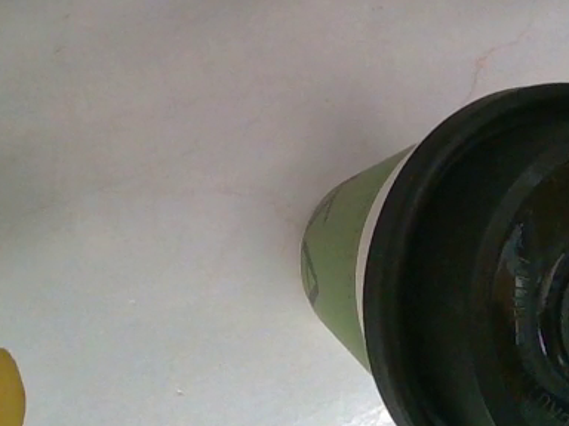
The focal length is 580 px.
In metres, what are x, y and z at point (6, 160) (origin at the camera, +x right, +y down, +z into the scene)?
(-0.095, -0.018, 0.201)

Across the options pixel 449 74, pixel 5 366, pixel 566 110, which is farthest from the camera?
pixel 449 74

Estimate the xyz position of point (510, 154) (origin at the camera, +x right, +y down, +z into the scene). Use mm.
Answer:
(42, -11, 107)

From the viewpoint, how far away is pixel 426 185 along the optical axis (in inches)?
4.39

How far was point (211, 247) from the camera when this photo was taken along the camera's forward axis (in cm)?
21.7

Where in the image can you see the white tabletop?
[196, 89]

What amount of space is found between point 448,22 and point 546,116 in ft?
0.448

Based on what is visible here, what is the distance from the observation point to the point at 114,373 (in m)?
0.209

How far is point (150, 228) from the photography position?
212mm

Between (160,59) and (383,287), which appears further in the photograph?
(160,59)

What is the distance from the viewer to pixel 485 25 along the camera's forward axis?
24.3 cm

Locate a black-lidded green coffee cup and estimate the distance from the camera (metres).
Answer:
[477,252], 0.100 metres

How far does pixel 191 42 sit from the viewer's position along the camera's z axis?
215 mm

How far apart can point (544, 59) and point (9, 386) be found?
24.1cm

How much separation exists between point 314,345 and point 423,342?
4.66 inches

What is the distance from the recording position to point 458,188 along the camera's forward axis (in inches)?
4.31

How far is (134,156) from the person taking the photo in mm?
211

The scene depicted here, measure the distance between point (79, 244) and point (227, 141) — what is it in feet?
0.210

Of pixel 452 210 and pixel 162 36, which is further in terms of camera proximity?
pixel 162 36
